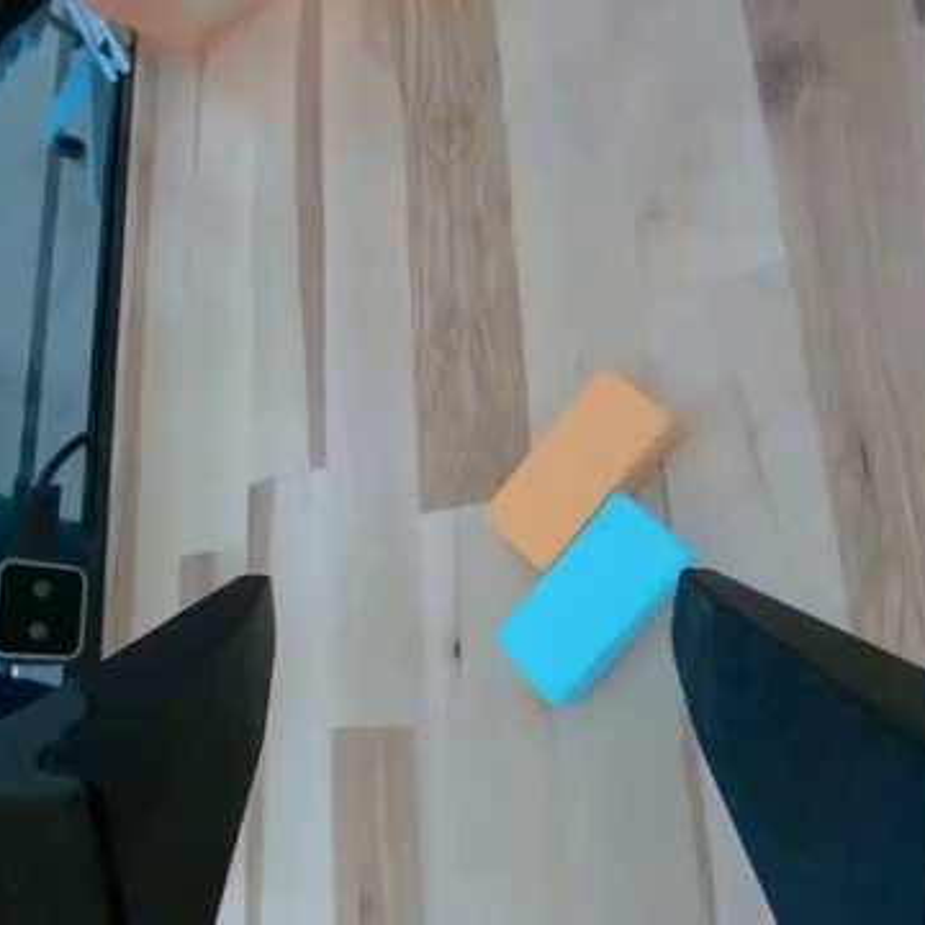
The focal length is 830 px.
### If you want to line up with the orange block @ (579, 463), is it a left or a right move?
right

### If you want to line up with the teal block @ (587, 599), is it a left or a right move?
right

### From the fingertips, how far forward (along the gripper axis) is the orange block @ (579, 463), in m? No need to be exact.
0.14

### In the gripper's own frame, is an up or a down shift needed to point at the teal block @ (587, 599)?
down

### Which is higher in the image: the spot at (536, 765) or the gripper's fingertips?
the gripper's fingertips

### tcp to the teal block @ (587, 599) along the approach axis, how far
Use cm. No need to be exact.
12

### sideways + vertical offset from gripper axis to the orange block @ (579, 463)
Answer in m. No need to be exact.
right: 0.05, down: 0.03

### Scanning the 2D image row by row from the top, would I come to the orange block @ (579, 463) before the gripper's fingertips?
yes

